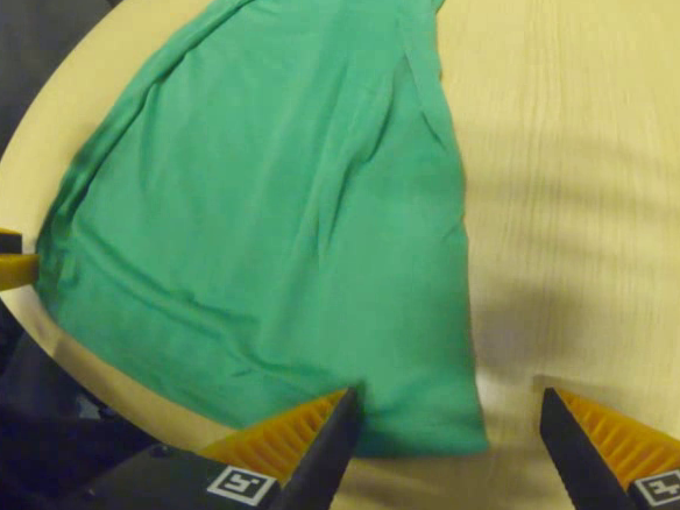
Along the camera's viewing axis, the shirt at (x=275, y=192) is 19.9 cm out.
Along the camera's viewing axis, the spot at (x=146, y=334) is 20.2 cm out.
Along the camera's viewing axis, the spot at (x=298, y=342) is 17.4 cm out.
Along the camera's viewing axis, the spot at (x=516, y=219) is 15.9 cm out.
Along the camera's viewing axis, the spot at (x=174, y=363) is 19.1 cm out.
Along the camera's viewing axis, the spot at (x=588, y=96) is 16.3 cm out.
